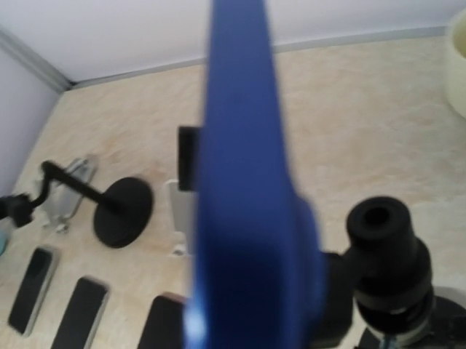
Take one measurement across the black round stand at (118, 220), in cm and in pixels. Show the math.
Physical span ~ 10.9 cm
Opposite edges: (106, 245), (139, 179)
Apparent span = sqrt((139 - 106)**2 + (245 - 179)**2) = 74 px
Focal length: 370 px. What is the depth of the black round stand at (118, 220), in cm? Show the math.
Depth = focal length * physical span / apparent span = 370 * 10.9 / 74 = 54.5 cm
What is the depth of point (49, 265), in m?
0.57
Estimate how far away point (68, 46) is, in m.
0.76
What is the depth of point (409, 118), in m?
0.39
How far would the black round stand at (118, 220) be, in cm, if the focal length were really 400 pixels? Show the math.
Depth = focal length * physical span / apparent span = 400 * 10.9 / 74 = 58.9 cm
